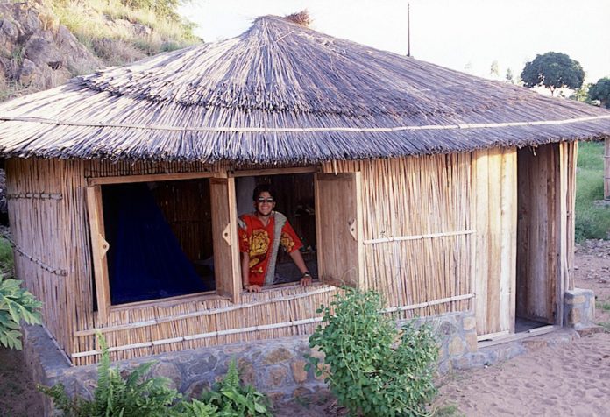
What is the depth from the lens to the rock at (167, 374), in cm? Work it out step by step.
Edge pixels: (154, 363), (181, 383)
Real span across the view: about 25.4 cm
Span in pixels = sqrt((181 - 154)^2 + (383 - 363)^2) = 34 px
Focal length: about 560 px
Distance from the camera = focal length * real span / span in pixels = 560 * 25.4 / 34 = 418.4 cm
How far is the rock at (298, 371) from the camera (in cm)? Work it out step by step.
Edge pixels: (296, 360), (301, 383)
Real span across the view: about 19.5 cm
Span in pixels = sqrt((301 - 296)^2 + (383 - 360)^2) = 24 px
Distance from the camera = focal length * real span / span in pixels = 560 * 19.5 / 24 = 455.0 cm
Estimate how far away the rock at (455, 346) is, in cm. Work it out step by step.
Edge pixels: (456, 336), (456, 354)
Real span across the view: about 17.0 cm
Span in pixels = 354 - 336 = 18 px
Distance from the camera = focal length * real span / span in pixels = 560 * 17.0 / 18 = 528.9 cm
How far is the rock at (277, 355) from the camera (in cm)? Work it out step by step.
Edge pixels: (266, 362), (289, 351)
Real span across the view: about 20.3 cm
Span in pixels = sqrt((289 - 266)^2 + (362 - 351)^2) = 25 px
Distance from the camera = focal length * real span / span in pixels = 560 * 20.3 / 25 = 454.7 cm
